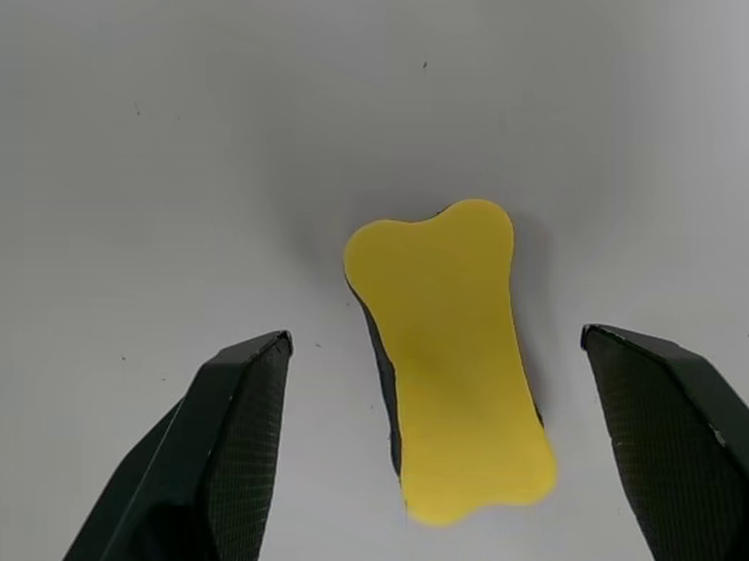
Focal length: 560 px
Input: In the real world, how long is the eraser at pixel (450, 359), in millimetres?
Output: 65
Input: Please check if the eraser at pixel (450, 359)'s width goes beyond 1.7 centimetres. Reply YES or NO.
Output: YES.
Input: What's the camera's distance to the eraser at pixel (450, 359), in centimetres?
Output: 12.1
